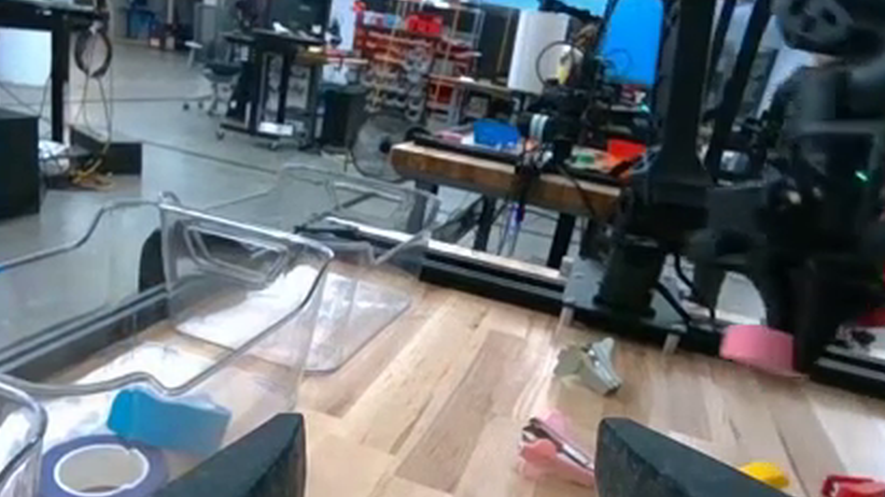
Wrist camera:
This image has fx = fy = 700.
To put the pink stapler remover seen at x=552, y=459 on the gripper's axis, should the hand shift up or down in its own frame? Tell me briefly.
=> It's down.
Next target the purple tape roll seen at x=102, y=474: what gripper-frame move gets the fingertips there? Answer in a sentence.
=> Measured from the fingertips in the gripper frame, the purple tape roll seen at x=102, y=474 lies 5.9 inches left, 4.7 inches down and 7.7 inches forward.
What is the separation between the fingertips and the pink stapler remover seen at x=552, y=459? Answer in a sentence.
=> The gap from the gripper tips to the pink stapler remover seen at x=552, y=459 is around 14.3 inches.
